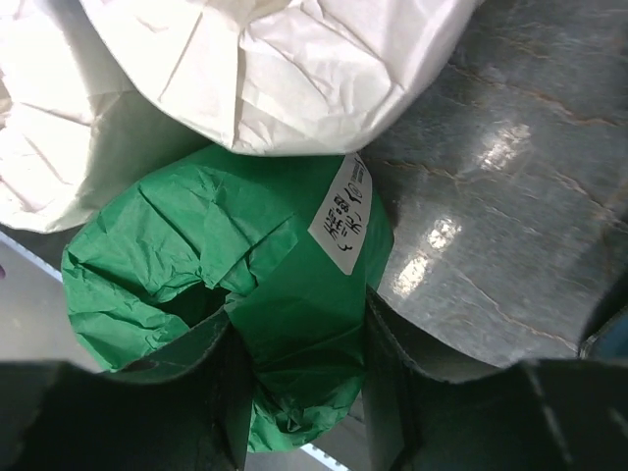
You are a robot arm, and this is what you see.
Input: Where in the image can you see any white rolls?
Output: 285,69
Input: Which one is more distant from the lens: the spot at pixel 407,206 or the spot at pixel 325,277? Reply in plain English.
Output: The spot at pixel 407,206 is the farther one.
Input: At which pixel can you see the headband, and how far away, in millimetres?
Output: I can't find the headband in this picture.
